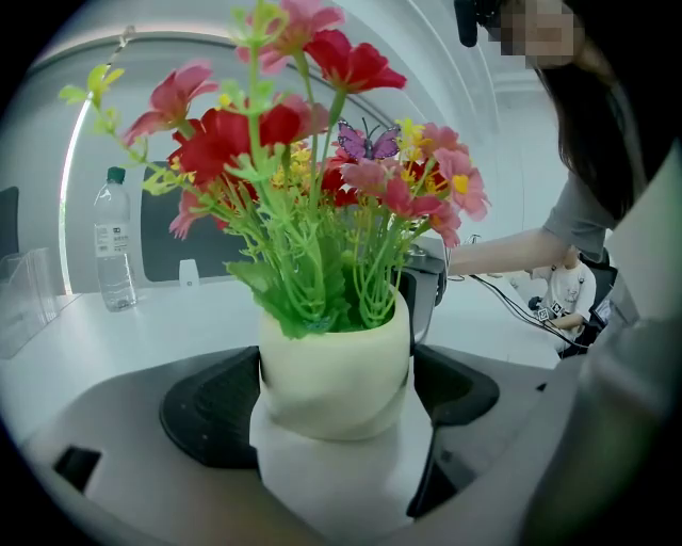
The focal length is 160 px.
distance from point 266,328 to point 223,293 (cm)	24.6
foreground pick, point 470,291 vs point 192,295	point 192,295
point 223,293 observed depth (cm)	25.6
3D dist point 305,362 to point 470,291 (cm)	57.2
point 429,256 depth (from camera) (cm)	17.2
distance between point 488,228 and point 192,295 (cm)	196.6
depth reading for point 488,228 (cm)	118.3
